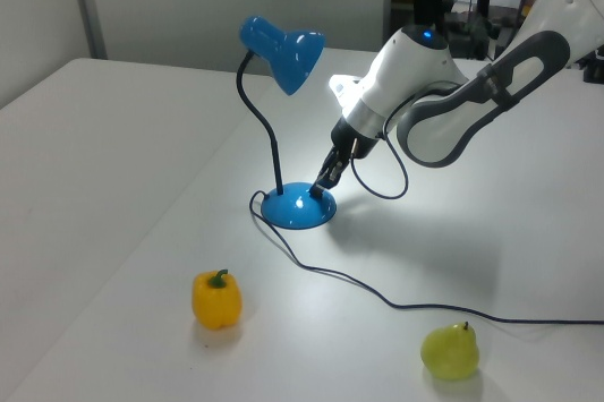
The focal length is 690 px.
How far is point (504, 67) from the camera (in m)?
0.909
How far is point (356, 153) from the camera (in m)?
1.139
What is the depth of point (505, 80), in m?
0.915
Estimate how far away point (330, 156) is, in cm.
117.4
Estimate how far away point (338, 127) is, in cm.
113.7
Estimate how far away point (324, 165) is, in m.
1.191
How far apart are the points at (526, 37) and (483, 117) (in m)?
0.115
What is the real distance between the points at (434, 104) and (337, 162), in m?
0.234
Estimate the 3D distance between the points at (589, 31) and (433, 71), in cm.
22.3
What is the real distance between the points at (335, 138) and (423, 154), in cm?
19.7
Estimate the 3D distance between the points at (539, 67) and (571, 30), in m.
0.059
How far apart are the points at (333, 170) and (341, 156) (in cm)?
2.7
